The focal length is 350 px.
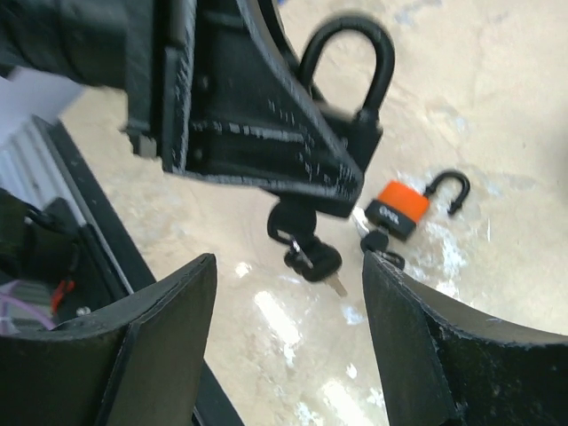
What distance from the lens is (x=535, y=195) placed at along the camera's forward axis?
29.6 cm

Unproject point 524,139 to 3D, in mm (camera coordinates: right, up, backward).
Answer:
(212, 72, -314)

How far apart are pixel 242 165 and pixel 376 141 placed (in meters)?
0.062

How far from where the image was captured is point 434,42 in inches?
14.90

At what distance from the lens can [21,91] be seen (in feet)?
1.781

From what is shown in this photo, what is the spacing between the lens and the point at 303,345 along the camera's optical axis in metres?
0.319

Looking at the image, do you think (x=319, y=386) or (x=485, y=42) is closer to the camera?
(x=319, y=386)

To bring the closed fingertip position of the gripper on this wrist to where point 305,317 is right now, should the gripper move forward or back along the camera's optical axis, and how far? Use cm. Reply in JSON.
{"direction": "forward", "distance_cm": 17.8}

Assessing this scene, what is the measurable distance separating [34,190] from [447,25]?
59.7 centimetres

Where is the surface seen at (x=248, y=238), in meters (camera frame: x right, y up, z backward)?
(-0.046, -0.021, -0.375)

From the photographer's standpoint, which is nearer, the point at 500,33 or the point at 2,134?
the point at 500,33

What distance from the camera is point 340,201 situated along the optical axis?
0.172m

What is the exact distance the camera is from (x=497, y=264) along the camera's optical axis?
28.9 cm

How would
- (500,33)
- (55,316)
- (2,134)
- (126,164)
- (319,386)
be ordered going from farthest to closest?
(2,134) > (126,164) > (55,316) > (500,33) > (319,386)

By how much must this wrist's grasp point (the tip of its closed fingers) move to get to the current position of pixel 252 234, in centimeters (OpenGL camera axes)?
(-4.0, 0.0, -22.5)

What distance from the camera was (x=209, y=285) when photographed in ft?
0.437

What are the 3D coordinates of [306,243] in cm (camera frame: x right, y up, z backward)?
(0.9, -1.4, -19.6)

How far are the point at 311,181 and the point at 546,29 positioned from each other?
34.8 centimetres

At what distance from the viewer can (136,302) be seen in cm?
9.0

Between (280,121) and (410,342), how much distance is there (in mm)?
99

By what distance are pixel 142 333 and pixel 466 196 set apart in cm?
30.5

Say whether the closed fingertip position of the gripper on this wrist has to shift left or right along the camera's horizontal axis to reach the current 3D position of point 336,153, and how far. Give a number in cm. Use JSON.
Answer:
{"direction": "right", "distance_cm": 2.1}

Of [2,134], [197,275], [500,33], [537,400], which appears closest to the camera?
[537,400]

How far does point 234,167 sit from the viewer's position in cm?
15.4

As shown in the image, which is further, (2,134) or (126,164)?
(2,134)

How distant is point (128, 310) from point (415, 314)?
0.070 meters

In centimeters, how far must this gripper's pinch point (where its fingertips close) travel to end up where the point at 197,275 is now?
4.4
